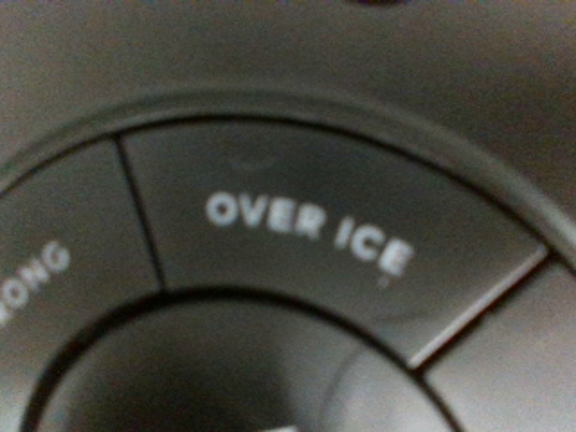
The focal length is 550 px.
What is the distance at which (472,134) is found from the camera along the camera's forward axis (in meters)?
0.04

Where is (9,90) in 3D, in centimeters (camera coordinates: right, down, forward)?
(-2.3, -1.0, 4.5)

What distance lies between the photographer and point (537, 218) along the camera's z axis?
38mm

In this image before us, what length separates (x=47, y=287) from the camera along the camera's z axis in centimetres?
4.5

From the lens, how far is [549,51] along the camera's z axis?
0.04m

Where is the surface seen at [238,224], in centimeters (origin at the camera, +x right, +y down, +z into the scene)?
(-0.4, 0.1, 4.2)

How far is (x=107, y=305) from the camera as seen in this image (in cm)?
4.5

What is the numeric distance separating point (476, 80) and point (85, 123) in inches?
1.17

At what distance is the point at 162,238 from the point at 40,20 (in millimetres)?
20

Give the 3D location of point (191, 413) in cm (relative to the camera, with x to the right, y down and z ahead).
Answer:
(-0.9, 1.6, 4.5)

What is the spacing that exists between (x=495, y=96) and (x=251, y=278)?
22 mm

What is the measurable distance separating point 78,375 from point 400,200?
0.03m

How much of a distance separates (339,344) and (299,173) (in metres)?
0.01

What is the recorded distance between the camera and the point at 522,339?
0.128ft

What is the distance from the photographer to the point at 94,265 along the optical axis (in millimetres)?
44

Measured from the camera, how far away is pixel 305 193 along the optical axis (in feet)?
0.13

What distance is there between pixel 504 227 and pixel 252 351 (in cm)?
2.1

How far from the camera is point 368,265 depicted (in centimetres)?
4.0
